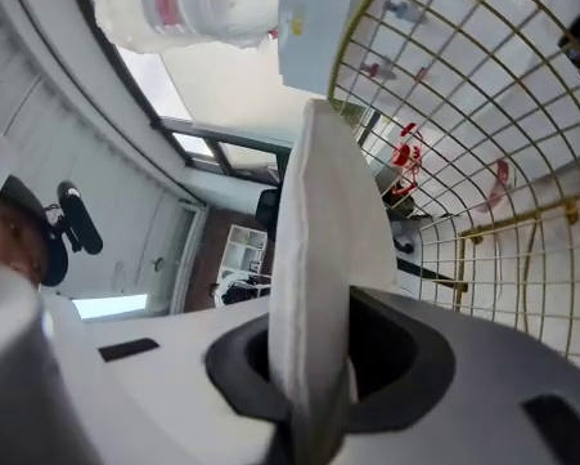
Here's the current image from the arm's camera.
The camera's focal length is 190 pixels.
Ranking the surface at (256, 165) and the surface at (299, 108) by depth, the farther comes out as the surface at (256, 165).
As the crow flies, the surface at (197, 152) to the surface at (256, 165) is 0.86 meters.
The distance between the lens and the surface at (196, 304) is 3.45 meters.
